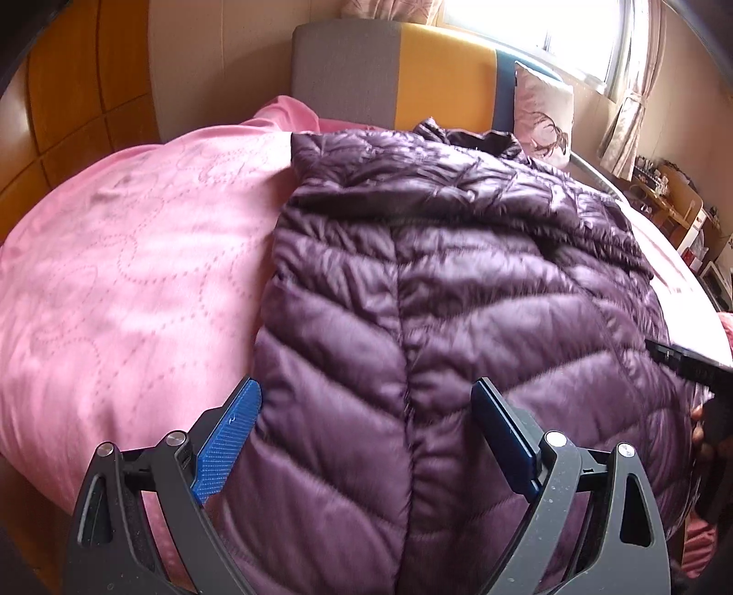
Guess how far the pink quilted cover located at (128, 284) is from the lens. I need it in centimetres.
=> about 17.0 cm
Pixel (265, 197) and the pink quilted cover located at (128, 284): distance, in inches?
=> about 6.1 in
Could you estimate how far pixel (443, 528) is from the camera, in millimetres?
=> about 80 mm
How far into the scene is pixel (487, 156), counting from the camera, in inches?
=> about 10.9 in
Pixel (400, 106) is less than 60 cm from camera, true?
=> no
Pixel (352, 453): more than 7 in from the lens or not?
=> no
